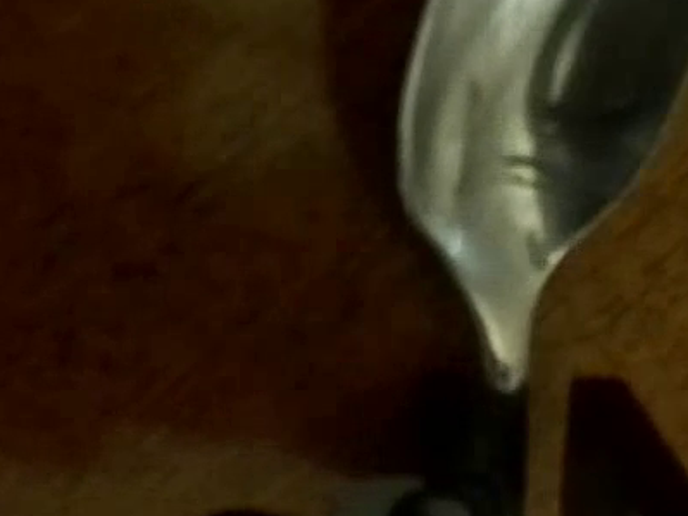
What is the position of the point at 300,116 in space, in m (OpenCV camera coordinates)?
(-0.005, -0.017, 0.151)

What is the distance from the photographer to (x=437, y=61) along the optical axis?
152mm

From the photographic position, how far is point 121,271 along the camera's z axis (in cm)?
14.7

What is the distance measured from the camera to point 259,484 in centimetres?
16.3

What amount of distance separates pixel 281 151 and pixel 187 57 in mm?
16

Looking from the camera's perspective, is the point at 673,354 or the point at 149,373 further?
the point at 673,354

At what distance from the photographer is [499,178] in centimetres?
15.7

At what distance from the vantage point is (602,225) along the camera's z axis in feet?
0.571

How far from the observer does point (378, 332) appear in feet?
0.538

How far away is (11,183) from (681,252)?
0.312ft

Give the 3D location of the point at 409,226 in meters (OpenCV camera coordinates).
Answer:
(0.008, -0.004, 0.162)

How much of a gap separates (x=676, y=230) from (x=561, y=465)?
0.037m

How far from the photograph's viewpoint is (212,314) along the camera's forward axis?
0.503 feet

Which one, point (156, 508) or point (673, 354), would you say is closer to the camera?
point (156, 508)

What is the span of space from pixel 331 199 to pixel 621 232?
0.045 meters

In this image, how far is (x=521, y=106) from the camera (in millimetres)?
155

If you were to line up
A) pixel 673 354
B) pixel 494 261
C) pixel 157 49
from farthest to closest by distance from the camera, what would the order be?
pixel 673 354 → pixel 494 261 → pixel 157 49

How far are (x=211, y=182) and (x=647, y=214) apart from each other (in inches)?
2.53

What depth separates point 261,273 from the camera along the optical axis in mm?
154

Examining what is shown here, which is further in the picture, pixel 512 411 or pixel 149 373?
pixel 512 411

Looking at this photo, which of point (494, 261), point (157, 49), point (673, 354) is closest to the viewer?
point (157, 49)

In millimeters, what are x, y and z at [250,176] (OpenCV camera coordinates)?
(-11, -10, 150)
